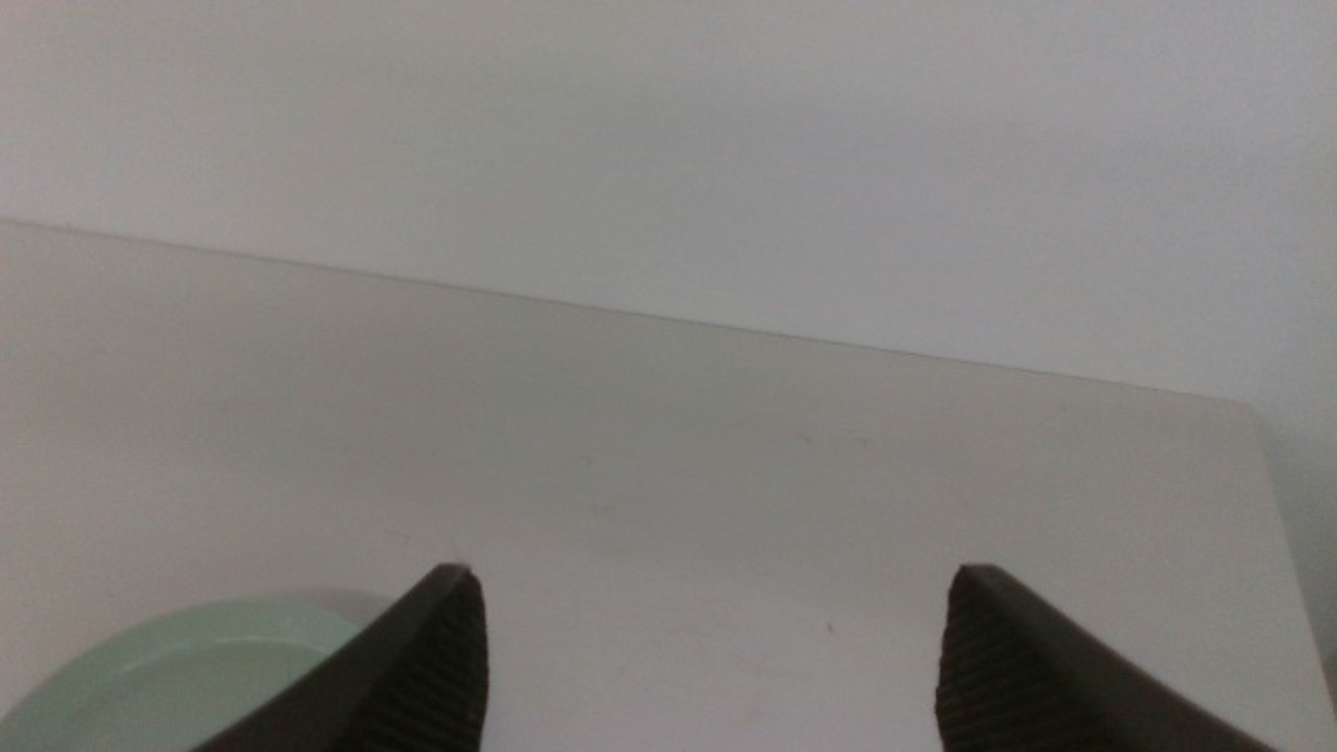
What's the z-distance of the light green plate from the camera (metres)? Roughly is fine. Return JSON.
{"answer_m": 0.44}
